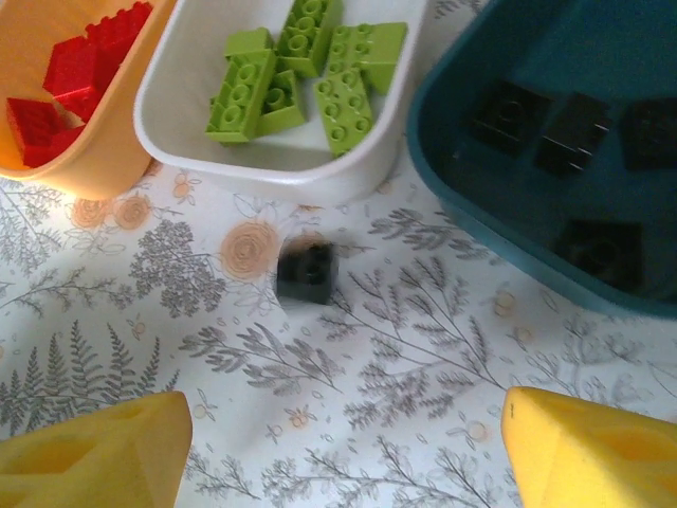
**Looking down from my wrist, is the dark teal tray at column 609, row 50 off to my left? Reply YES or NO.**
NO

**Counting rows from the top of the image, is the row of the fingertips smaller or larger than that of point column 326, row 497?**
The row number is smaller for the fingertips.

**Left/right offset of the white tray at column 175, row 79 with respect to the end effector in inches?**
Laterally, the white tray at column 175, row 79 lies away from the gripper tips by 4.3 inches left.

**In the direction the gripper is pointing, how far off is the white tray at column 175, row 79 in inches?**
The axial distance from the jaws to the white tray at column 175, row 79 is 8.8 inches.

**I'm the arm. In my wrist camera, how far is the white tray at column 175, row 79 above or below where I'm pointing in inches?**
Aligning the fingers with the white tray at column 175, row 79, as seen in the wrist camera, takes a vertical move of 2.4 inches up.

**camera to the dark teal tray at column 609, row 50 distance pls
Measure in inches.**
The dark teal tray at column 609, row 50 is at a depth of 9.7 inches.

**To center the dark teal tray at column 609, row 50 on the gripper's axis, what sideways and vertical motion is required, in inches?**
To line the gripper up with the dark teal tray at column 609, row 50 in its own frame, it should move 6.4 inches right and 3.1 inches up.

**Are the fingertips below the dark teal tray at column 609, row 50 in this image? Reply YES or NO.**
YES.

